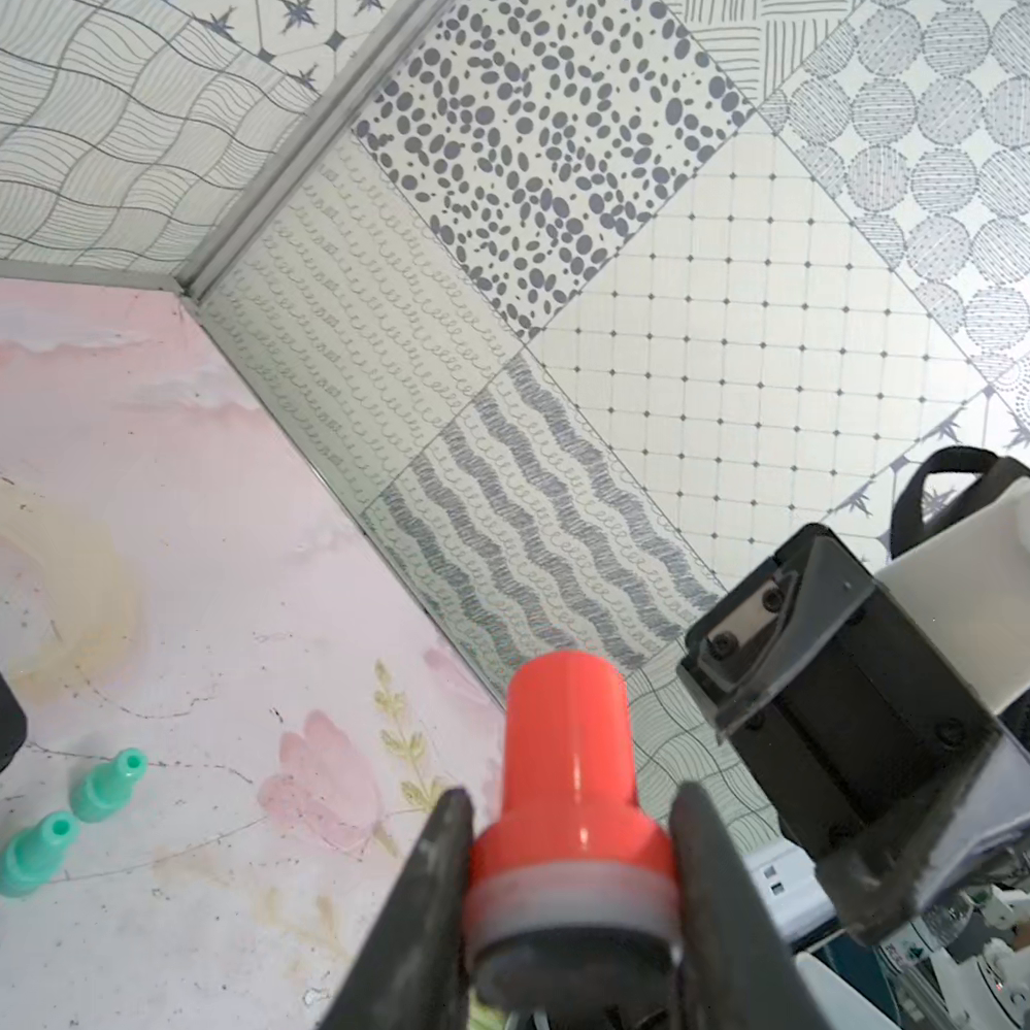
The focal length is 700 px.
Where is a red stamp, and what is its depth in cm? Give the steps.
Location: (564, 753)
Edges: (488, 827), (670, 839)
Span in the image = sqrt((670 - 488)^2 + (839 - 827)^2) = 182 px
Real span: about 2.2 cm
Depth = focal length * real span / span in the image = 700 * 2.2 / 182 = 8.5 cm
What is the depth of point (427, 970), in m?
0.063
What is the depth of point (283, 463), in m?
0.754
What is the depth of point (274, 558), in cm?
64.8
